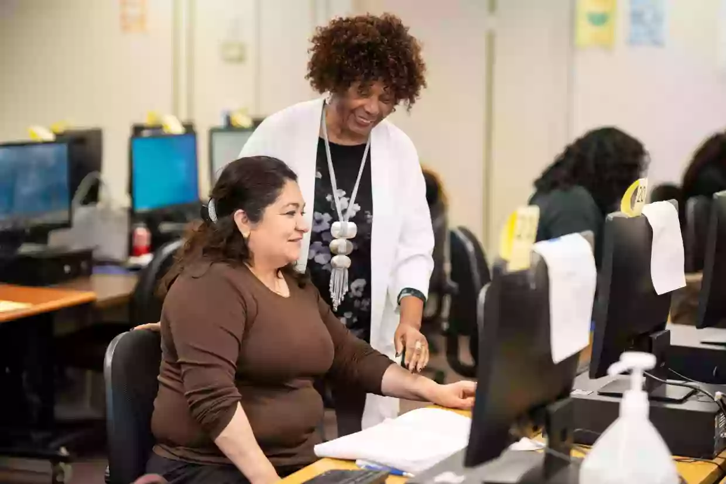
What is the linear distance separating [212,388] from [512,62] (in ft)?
14.1

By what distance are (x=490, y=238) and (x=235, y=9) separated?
2.07 meters

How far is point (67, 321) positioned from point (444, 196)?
1688 mm

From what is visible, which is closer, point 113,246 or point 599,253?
point 599,253

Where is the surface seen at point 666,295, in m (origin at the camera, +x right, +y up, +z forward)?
(0.60, -0.11, 2.09)

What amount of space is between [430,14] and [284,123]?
12.2 ft

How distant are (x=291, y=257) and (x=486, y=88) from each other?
4.05 meters

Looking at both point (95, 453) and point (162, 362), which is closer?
point (162, 362)

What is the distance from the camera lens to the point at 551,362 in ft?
5.27

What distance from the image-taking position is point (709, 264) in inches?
90.0

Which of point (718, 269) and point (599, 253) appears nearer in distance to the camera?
point (718, 269)

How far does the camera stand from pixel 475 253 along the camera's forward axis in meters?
3.84

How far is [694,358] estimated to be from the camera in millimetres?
2383

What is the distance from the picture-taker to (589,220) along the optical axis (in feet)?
12.0

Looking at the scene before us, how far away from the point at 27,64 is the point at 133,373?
5355 mm

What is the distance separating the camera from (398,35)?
248cm

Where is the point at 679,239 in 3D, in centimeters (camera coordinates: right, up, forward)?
(62, 1, 208)

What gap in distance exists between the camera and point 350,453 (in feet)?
6.09

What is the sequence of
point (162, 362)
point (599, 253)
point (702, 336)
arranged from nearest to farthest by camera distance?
point (162, 362), point (702, 336), point (599, 253)

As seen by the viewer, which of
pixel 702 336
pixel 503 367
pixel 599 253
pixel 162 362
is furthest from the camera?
pixel 599 253

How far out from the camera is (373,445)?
1877 millimetres

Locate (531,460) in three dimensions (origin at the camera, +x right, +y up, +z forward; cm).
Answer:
(27, -35, 170)

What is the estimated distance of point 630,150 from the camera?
3809 mm
